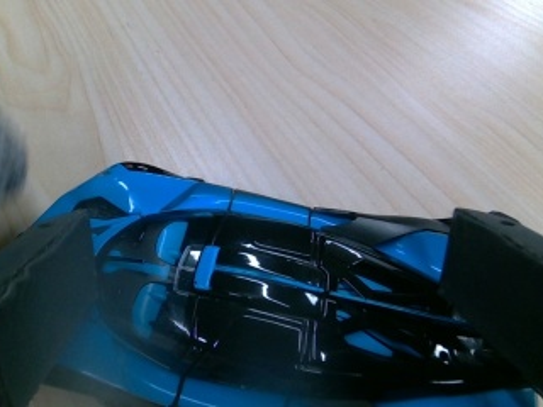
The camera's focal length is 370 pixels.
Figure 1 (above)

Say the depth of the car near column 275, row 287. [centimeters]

8.1 cm

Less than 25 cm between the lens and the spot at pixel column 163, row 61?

Yes

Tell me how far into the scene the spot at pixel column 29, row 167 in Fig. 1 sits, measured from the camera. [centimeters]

13.7 cm

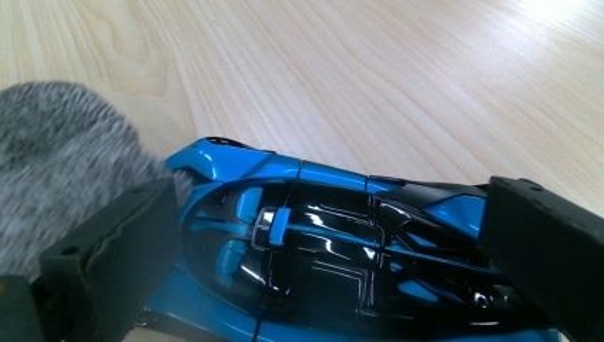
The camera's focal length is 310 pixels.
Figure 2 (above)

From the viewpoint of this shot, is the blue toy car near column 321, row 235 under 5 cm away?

No

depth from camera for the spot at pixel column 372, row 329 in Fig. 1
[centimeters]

7.9 cm

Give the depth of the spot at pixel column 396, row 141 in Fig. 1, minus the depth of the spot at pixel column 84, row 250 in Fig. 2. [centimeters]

11.1 cm

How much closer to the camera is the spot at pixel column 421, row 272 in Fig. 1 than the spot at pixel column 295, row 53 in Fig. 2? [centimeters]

9.4 cm

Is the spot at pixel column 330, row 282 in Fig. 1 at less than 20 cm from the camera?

Yes

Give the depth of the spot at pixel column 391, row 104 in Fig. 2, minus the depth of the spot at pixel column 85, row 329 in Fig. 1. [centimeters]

8.3 cm

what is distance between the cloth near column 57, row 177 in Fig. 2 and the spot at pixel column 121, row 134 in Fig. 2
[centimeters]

2.1 cm

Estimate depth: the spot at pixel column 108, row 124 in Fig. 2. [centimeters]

9.8 cm

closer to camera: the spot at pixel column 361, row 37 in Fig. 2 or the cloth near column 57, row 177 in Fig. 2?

The cloth near column 57, row 177 in Fig. 2

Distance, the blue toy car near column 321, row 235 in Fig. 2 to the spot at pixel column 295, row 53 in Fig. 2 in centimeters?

12.8 cm

